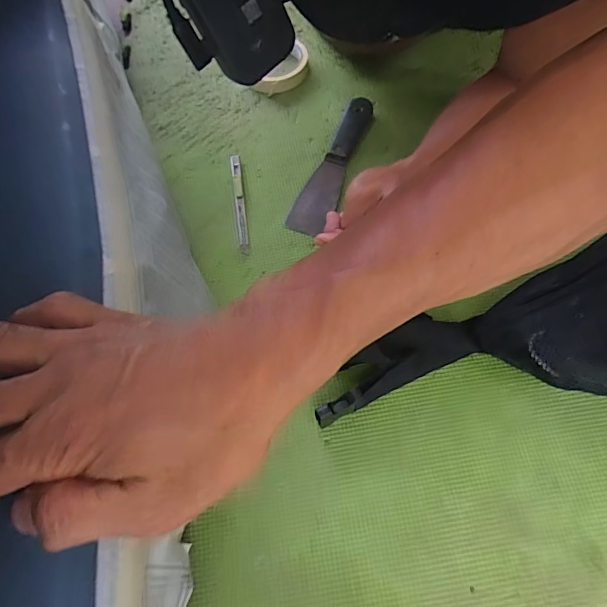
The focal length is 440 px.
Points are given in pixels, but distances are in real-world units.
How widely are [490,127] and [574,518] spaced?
1.074 ft

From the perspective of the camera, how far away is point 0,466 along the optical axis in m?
0.173

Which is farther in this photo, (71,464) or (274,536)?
(274,536)

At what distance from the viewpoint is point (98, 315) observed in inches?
8.49

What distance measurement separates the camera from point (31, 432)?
173 mm

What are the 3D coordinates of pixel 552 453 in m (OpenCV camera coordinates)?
(0.216, 0.130, 0.383)

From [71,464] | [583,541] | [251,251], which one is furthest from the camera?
[251,251]

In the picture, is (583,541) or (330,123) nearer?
(583,541)

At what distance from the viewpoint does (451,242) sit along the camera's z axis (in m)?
0.193

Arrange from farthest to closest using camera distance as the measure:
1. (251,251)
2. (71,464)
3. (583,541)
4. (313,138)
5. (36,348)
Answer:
1. (313,138)
2. (251,251)
3. (583,541)
4. (36,348)
5. (71,464)

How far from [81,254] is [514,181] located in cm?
24.0

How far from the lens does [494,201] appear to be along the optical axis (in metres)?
0.191

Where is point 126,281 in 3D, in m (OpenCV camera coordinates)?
(-0.108, -0.013, 0.272)

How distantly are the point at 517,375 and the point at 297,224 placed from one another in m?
0.272

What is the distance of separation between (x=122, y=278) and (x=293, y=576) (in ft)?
0.868

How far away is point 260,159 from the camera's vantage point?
0.540m

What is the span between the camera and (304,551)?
0.356m

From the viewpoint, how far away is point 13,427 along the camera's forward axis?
178mm

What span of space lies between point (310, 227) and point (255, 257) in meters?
0.070

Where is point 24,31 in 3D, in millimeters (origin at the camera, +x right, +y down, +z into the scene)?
(-218, -213, 349)

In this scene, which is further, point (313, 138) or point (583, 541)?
point (313, 138)

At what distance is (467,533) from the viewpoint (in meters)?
0.359

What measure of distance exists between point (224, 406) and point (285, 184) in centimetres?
39.9
